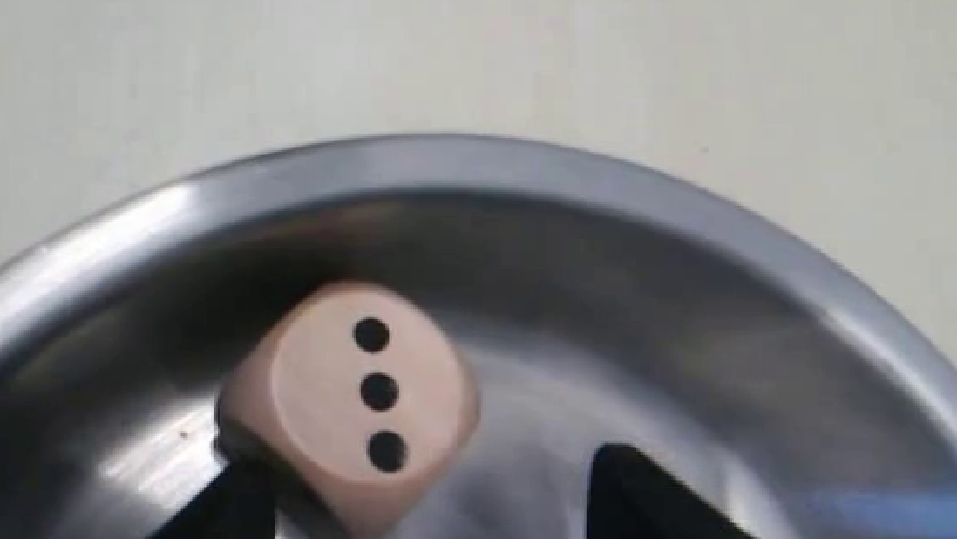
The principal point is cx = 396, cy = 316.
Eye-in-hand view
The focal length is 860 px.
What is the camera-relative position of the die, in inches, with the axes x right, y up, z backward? (-0.3, -0.5, -4.6)
